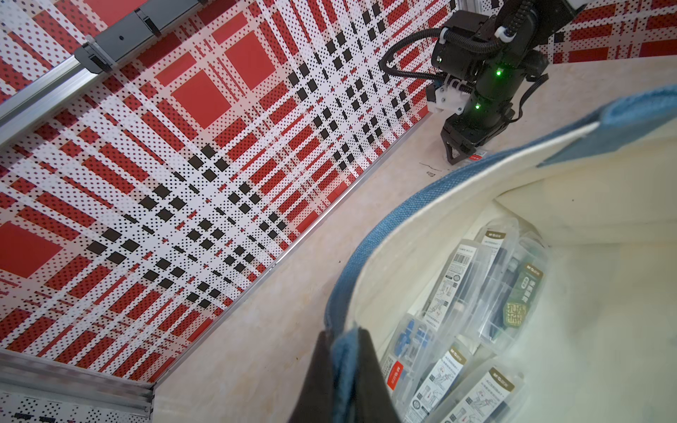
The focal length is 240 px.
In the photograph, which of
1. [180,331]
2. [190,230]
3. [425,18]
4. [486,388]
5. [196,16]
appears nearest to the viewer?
[486,388]

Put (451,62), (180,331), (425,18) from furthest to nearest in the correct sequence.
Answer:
(425,18) > (180,331) > (451,62)

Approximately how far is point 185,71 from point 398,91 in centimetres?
50.9

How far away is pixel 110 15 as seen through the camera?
345mm

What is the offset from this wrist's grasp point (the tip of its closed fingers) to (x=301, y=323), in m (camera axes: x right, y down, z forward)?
(-0.075, 0.153, 0.357)

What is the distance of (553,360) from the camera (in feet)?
0.735

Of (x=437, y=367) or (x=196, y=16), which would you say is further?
(x=196, y=16)

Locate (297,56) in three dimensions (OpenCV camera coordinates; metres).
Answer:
(-0.094, -0.303, 0.504)

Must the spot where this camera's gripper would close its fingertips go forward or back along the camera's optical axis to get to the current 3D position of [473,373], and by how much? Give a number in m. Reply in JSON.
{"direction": "forward", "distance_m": 0.137}

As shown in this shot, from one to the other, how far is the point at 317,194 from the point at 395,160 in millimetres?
227

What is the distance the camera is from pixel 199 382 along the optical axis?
1.589 ft

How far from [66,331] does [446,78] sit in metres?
0.827

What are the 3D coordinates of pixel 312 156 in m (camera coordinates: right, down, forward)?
(-0.073, -0.126, 0.607)

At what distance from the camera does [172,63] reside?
40.3 centimetres

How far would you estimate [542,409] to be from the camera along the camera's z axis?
214 mm

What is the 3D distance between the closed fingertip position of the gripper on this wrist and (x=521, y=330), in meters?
0.241

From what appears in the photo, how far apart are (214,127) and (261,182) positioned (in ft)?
0.475

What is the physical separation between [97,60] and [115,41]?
0.049 m

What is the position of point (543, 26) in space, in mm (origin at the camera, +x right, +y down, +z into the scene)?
(215, -181, 251)

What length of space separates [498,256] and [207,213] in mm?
536

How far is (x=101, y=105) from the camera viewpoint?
1.229 ft

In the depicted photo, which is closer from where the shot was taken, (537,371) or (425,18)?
(537,371)

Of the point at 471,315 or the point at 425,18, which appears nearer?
the point at 471,315

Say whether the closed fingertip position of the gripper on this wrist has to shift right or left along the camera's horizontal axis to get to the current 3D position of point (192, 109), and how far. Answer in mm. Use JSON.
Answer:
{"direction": "left", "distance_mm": 278}

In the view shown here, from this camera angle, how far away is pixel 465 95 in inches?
15.47

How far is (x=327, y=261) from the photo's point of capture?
1.709ft

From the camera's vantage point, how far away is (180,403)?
0.477m
